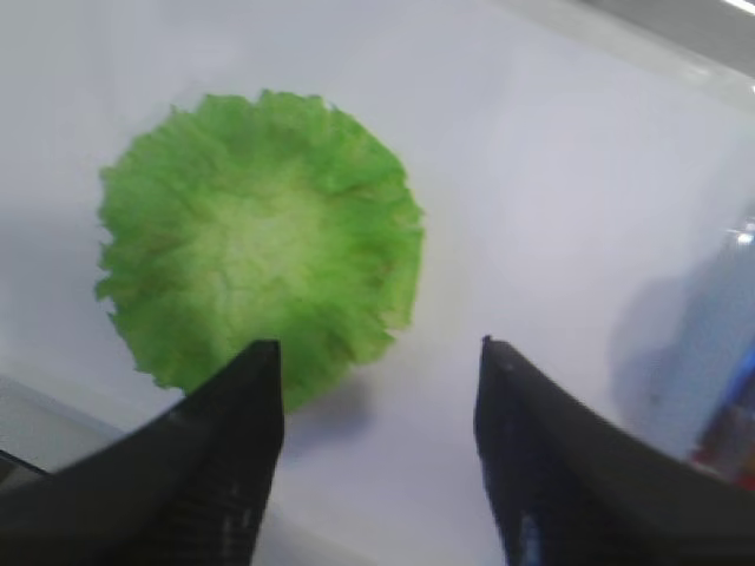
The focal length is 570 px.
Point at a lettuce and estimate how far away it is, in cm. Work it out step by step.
Location: (261, 242)
Edges: (109, 242), (420, 259)
Apparent size = sqrt((420 - 109)^2 + (259 - 242)^2) = 311 px
Real size: about 11.3 cm
Depth = focal length * real size / apparent size = 570 * 11.3 / 311 = 20.7 cm
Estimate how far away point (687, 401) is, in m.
0.221
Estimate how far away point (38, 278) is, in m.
0.233
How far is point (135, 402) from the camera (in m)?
0.235
